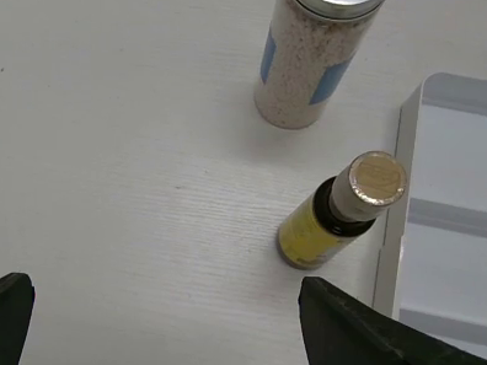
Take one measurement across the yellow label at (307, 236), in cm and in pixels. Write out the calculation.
Actual size ≈ 3.7 cm
Edges: (290, 215), (326, 259)
Apparent size = √((326 − 290)² + (259 − 215)²) = 57 px
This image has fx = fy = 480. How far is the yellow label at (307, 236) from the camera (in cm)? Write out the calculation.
Depth = focal length × actual size ÷ apparent size = 480 × 3.7 ÷ 57 = 31.2 cm
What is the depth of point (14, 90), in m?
0.41
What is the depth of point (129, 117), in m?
0.40
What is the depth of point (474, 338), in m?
0.35
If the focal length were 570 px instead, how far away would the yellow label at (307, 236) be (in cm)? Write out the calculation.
Depth = focal length × actual size ÷ apparent size = 570 × 3.7 ÷ 57 = 37.0 cm
